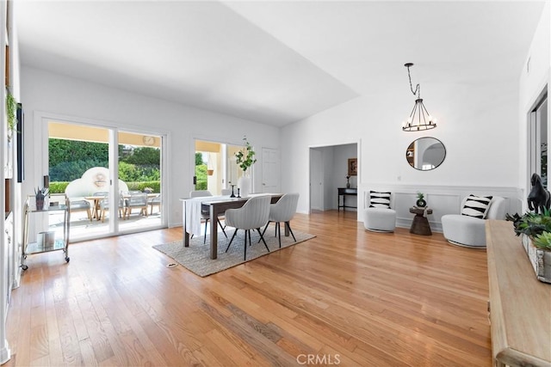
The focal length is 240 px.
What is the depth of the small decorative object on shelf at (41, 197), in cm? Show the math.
Opposite edges: (42, 188), (42, 210)
Physical size ~ 27.1 cm
Size in pixels = 210 - 188 = 22 px
Depth = focal length * physical size / size in pixels = 240 * 27.1 / 22 = 295.6 cm
